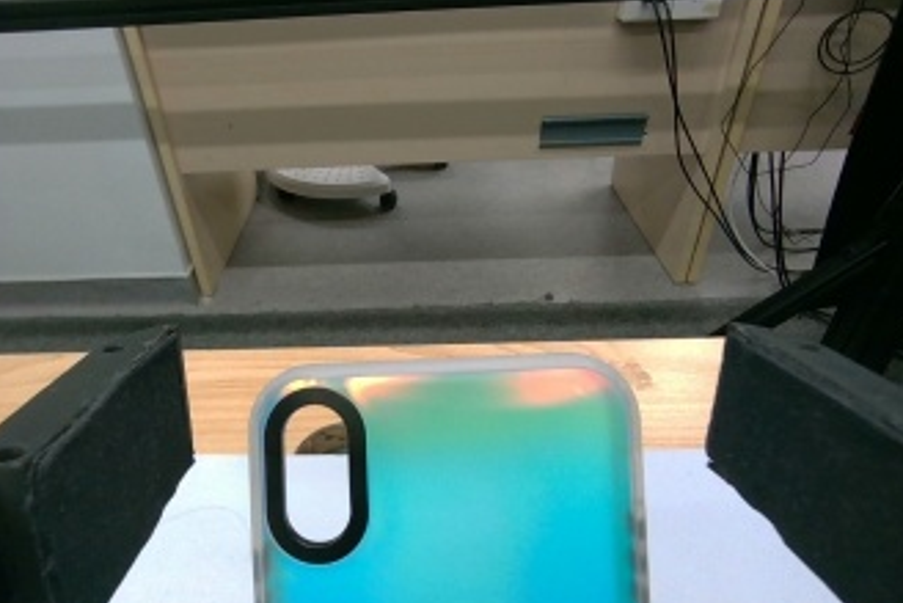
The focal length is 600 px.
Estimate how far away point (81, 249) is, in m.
1.414
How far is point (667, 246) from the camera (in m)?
1.505
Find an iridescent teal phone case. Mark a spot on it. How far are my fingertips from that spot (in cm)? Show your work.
Where the fingertips would meet: pixel (444, 347), depth ≈ 11.2 cm
Iridescent teal phone case: pixel (485, 552), depth ≈ 11.2 cm
Forward = object depth - fingertip depth = 11.2 - 11.2 = 0.0 cm
Right of the fingertips ≈ 0.8 cm
Down from the fingertips ≈ 3.8 cm
Total distance = sqrt(forward^2 + right^2 + down^2) = sqrt(0.0^2 + 0.8^2 + 3.8^2) = 3.9 cm
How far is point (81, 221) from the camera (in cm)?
136.7
